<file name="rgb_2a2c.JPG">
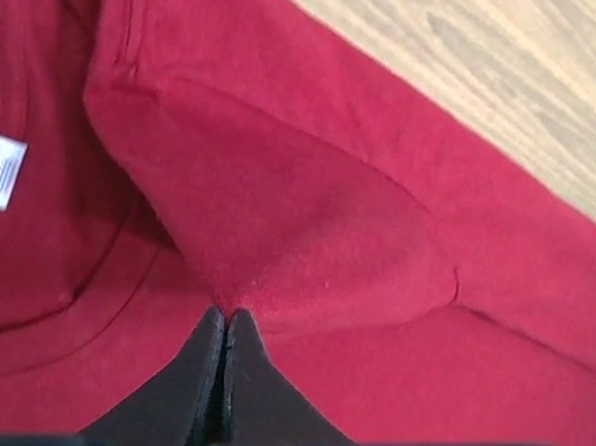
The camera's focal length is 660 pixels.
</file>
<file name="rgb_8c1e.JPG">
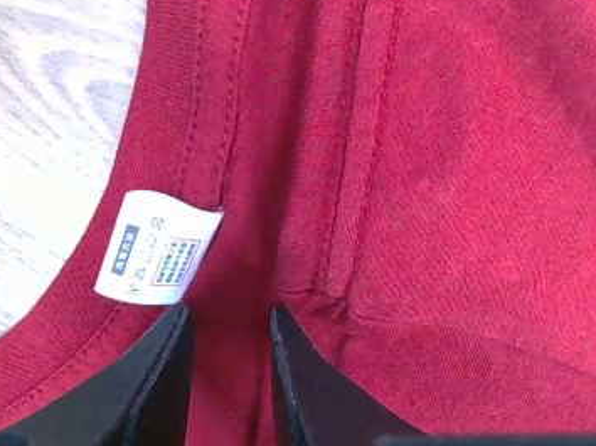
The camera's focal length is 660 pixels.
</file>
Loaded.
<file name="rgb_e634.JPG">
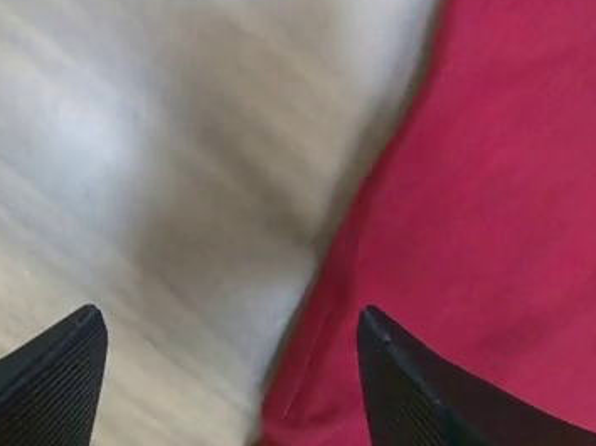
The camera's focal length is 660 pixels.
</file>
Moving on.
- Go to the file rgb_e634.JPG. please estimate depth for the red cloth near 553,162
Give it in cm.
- 15.9 cm
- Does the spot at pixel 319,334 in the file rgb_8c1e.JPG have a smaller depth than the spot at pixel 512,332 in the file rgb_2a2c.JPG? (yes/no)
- Yes
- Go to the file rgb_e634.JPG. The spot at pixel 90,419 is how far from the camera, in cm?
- 12.8 cm
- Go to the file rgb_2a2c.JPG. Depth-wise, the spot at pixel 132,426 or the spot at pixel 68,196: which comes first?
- The spot at pixel 132,426
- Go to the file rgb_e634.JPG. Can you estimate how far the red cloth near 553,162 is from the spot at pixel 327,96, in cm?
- 5.5 cm
